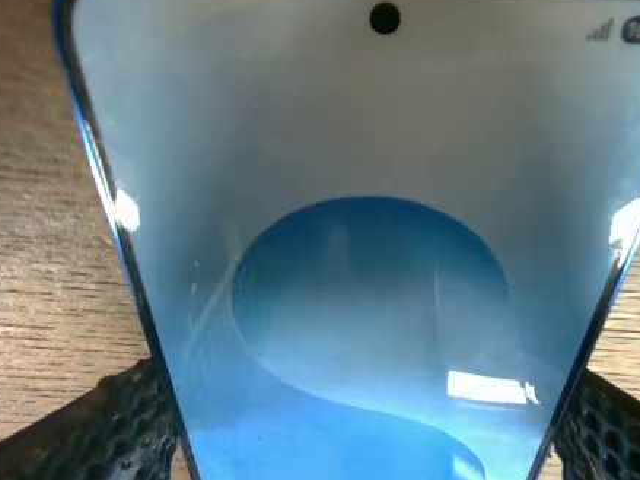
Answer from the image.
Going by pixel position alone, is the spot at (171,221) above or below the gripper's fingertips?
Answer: above
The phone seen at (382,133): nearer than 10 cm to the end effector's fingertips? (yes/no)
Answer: yes
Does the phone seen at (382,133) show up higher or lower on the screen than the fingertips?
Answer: higher
